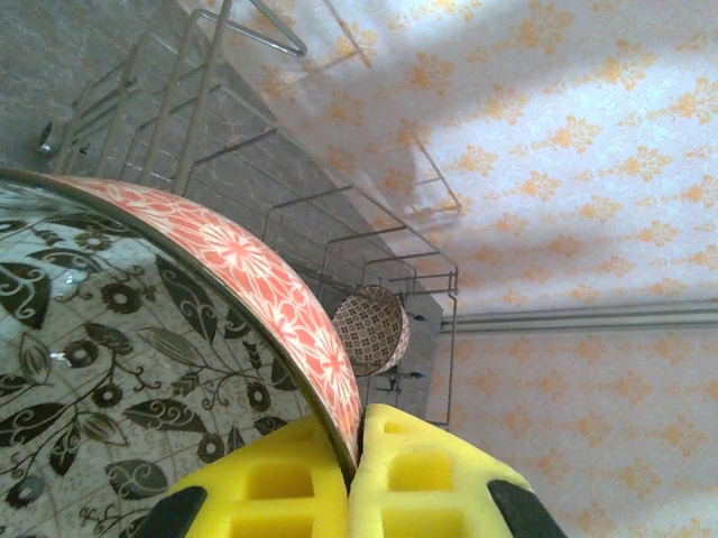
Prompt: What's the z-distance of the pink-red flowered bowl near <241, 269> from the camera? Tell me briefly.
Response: The camera is separated from the pink-red flowered bowl near <241, 269> by 3.0 in.

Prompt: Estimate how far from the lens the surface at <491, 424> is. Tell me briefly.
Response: Relative to the camera, the surface at <491, 424> sits at a depth of 32.8 in.

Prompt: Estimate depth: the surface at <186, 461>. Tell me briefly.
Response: The surface at <186, 461> is at a depth of 5.2 in.

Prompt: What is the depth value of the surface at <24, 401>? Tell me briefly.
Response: The camera sees the surface at <24, 401> at a depth of 4.9 in.

